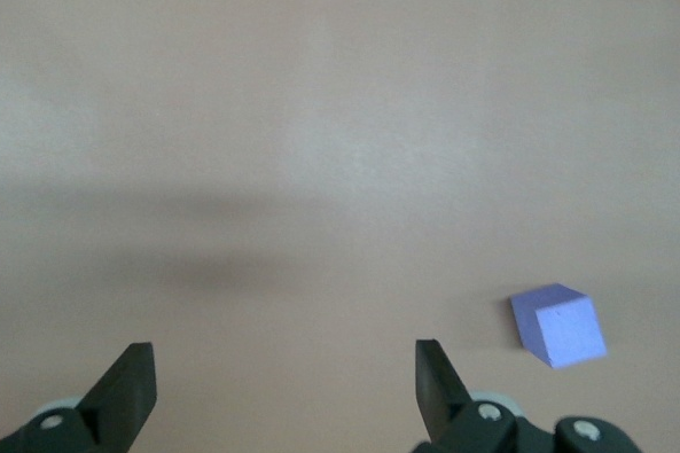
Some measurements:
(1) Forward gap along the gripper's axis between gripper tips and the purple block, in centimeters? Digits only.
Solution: 26.2
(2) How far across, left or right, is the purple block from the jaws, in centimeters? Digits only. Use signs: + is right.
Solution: 25.3
